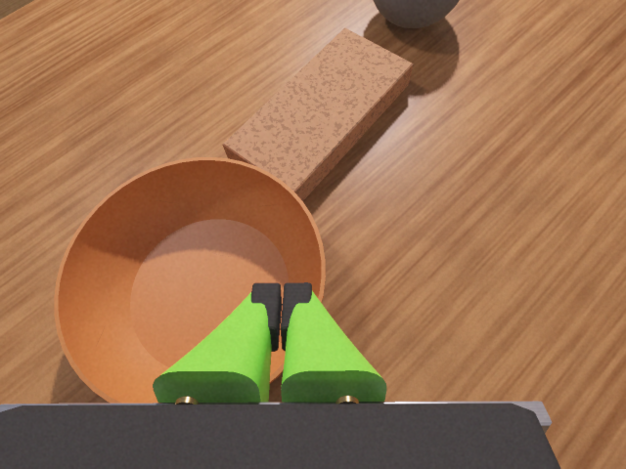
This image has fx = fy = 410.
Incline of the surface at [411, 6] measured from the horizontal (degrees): 90°
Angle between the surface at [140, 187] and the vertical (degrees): 8°
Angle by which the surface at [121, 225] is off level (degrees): 63°
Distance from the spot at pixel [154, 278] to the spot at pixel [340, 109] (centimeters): 14.7 centimeters
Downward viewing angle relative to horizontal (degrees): 66°
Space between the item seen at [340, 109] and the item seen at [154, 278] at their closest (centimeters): 0.9 centimeters
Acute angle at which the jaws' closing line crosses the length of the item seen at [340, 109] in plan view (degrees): 51°
